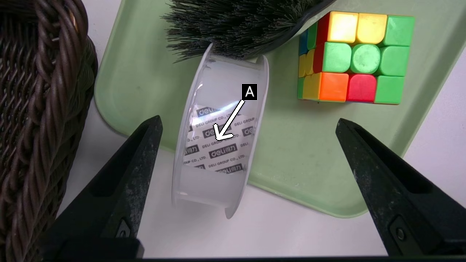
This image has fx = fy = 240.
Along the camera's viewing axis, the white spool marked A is 4 inches out.
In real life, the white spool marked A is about 3 inches long.
